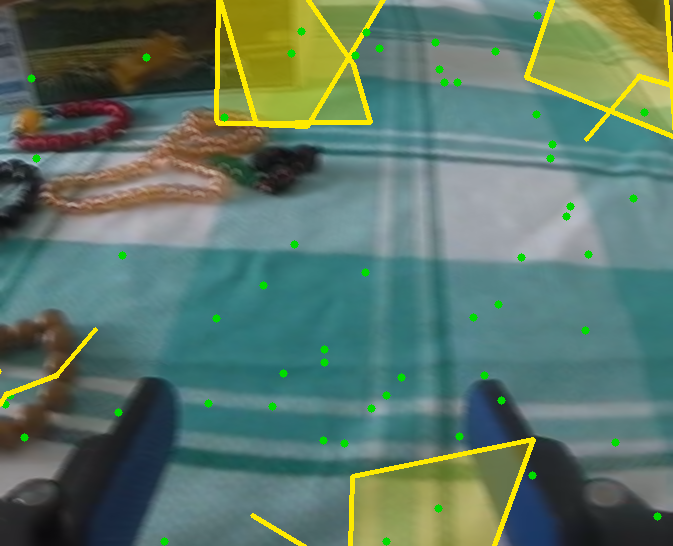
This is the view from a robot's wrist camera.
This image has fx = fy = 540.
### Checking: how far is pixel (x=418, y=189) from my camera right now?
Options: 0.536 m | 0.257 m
0.257 m

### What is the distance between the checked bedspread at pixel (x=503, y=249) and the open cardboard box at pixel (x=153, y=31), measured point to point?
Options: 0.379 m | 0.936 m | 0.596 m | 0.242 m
0.242 m

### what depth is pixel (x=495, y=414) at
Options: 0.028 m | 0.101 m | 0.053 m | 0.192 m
0.101 m

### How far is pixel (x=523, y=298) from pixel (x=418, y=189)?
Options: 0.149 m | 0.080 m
0.080 m

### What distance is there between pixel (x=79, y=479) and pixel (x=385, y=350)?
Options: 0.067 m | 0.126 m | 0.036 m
0.126 m

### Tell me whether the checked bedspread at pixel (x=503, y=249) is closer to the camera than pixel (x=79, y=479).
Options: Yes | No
No

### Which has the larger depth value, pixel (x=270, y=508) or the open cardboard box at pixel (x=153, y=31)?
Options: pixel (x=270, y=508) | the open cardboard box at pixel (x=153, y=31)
the open cardboard box at pixel (x=153, y=31)

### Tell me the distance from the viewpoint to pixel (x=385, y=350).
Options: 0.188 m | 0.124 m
0.188 m

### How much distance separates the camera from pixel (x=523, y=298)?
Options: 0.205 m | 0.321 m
0.205 m

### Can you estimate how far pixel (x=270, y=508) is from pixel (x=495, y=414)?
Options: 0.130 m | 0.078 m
0.078 m

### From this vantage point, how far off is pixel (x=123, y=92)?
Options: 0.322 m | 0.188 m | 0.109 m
0.322 m

